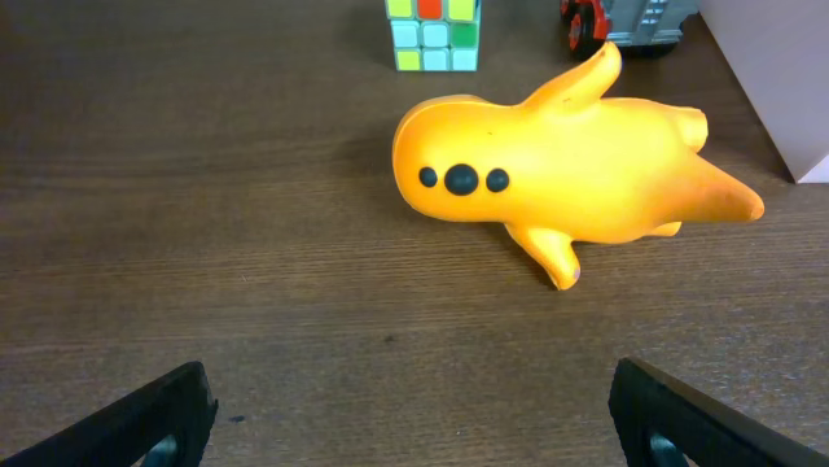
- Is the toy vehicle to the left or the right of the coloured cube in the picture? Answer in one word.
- Right
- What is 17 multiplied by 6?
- 17 multiplied by 6 is 102.
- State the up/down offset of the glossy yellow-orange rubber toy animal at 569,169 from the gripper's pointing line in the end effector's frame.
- 2.0 centimeters up
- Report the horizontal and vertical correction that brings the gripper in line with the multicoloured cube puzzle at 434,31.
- 1.1 centimeters right / 7.1 centimeters up
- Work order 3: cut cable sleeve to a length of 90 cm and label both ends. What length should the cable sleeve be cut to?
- 90 cm
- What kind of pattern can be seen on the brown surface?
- It has a streaky wood-grain pattern.
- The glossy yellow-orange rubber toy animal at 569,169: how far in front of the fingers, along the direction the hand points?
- about 9.7 centimeters
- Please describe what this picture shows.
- A yellow-orange toy animal with dark dots on its face lies on a brown wooden surface, with a coloured cube and part of a toy vehicle behind it and two dark gripper fingers at the bottom.
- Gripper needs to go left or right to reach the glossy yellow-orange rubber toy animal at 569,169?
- right
